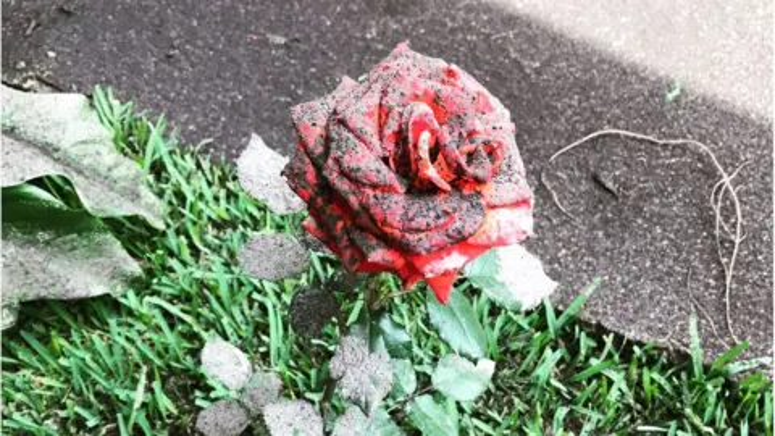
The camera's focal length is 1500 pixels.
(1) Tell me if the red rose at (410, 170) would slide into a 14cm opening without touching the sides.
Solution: yes
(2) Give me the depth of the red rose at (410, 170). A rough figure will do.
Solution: about 54cm
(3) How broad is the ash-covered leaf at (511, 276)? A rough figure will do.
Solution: about 3cm
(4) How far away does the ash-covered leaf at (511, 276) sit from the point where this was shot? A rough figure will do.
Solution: about 66cm
